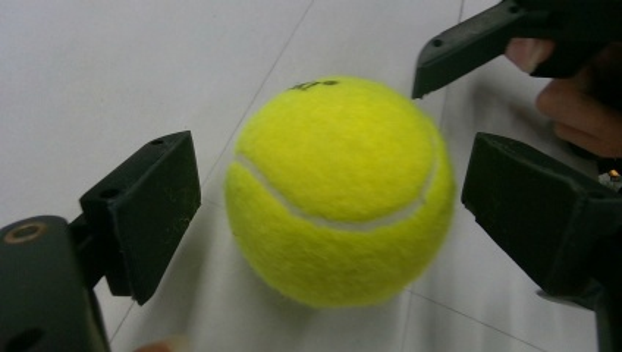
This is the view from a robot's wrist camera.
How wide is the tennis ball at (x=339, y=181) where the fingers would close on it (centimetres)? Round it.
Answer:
~6 cm
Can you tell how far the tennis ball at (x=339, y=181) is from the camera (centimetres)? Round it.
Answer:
~7 cm
